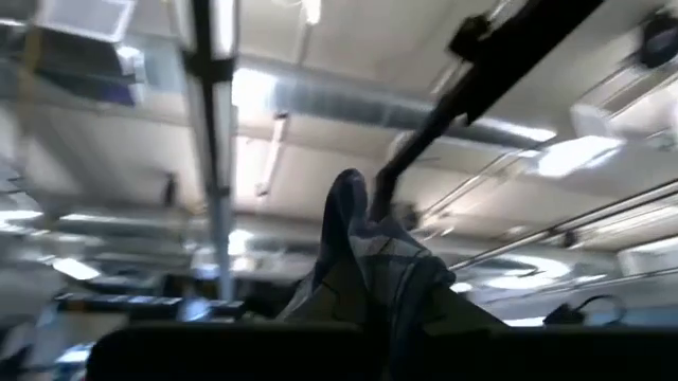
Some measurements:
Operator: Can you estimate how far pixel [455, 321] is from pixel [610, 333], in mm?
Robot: 26
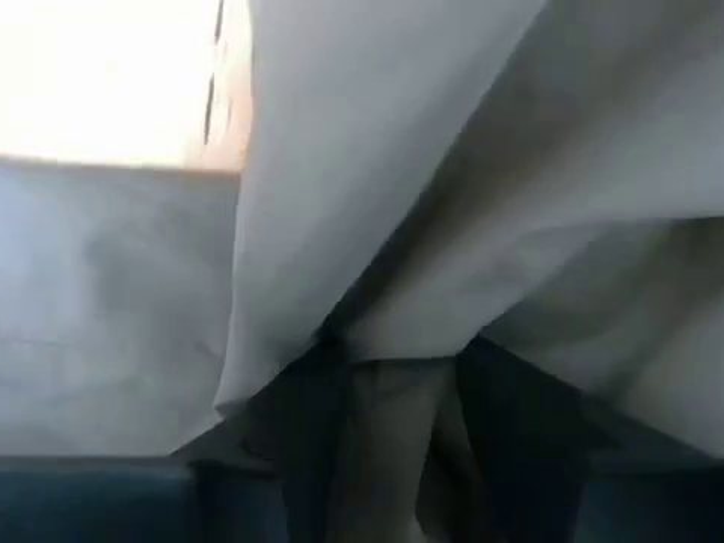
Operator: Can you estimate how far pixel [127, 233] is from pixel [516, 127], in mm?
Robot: 82
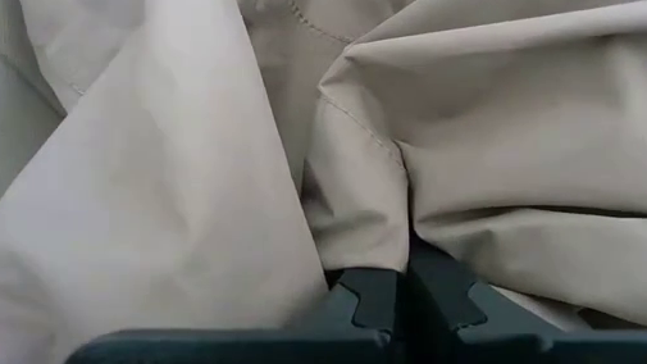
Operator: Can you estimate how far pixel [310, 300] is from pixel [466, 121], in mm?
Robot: 53
